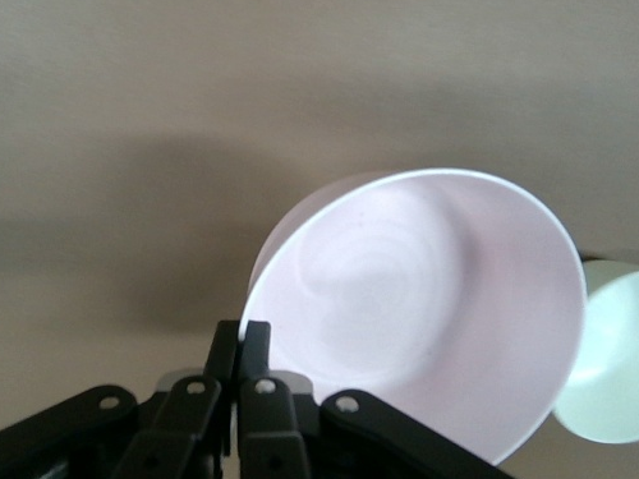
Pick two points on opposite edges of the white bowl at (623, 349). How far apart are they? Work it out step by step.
Real span ≈ 11.8 cm
Edge pixels: (615, 262), (615, 443)
Apparent span = 443 - 262 = 181 px
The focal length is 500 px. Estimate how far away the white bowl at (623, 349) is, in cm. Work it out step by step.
Depth = focal length * real span / apparent span = 500 * 11.8 / 181 = 32.6 cm
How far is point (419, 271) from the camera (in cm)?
19.8
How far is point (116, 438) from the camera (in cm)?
10.6
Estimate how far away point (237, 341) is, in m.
0.147
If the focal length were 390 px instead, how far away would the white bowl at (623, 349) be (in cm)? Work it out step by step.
Depth = focal length * real span / apparent span = 390 * 11.8 / 181 = 25.4 cm
